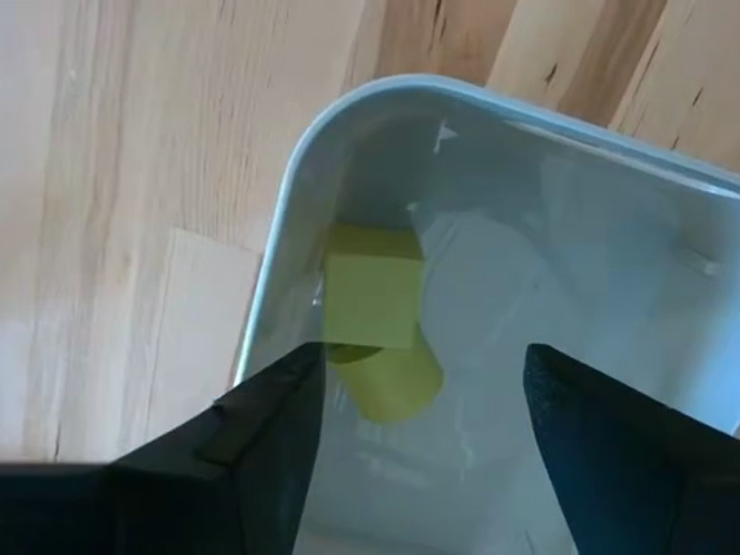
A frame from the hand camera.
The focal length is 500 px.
<question>Determine whether the yellow-green cube at (373, 285) is positioned at a distance of less than 300 mm from the camera. Answer in JSON.</question>
<answer>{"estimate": true}</answer>
<question>Determine whether the point at (691, 309) is positioned at a distance of less than 130 mm from the camera. Answer in JSON.</question>
<answer>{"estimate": false}</answer>
<question>Determine whether the point at (532, 498) is positioned at a distance of less than 310 mm from the camera. Answer in JSON.</question>
<answer>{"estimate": true}</answer>
<question>Determine whether the point at (210, 174) is positioned at a distance of less than 300 mm from the camera. Answer in JSON.</question>
<answer>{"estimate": true}</answer>
